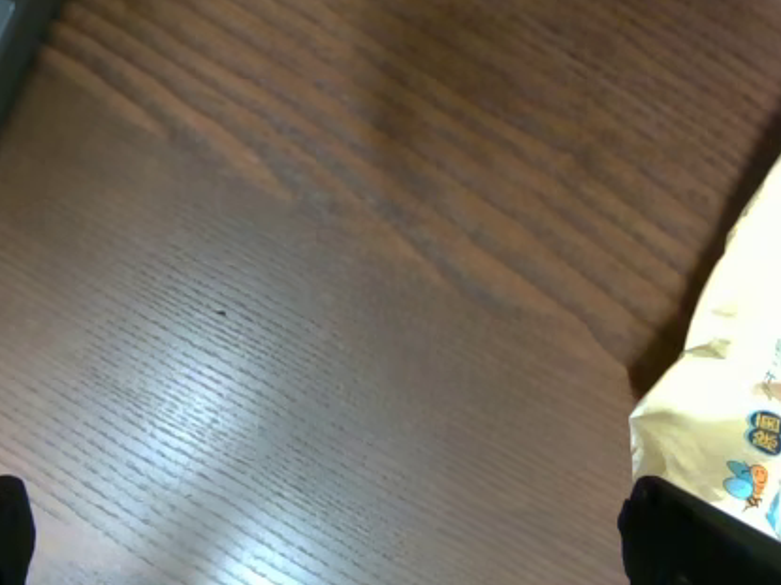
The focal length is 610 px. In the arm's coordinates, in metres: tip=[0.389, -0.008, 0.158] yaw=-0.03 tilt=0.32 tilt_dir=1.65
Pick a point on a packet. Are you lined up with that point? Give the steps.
Packet: pixel (774, 426)
Spot straight below the gripper: (332, 324)
Gap right in the picture: about 0.161 m
Gap up in the picture: about -0.028 m
Picture right, in the arm's axes = (cos(yaw), sin(yaw)) = (cos(-0.03), sin(-0.03)) = (1.000, -0.030)
Picture up, in the arm's axes = (-sin(yaw), cos(yaw)) = (0.030, 1.000)
Move = gap right * picture right + gap up * picture up = 0.161 * (1.000, -0.030) + (-0.028) * (0.030, 1.000) = (0.160, -0.033) m
Target = tip + move = (0.389, -0.008) + (0.160, -0.033) = (0.549, -0.041) m
Distance to move = sqrt(0.160^2 + (-0.033)^2) = 0.163 m
Lined up (within 0.02 m)? 0.163 >= 0.02, so no
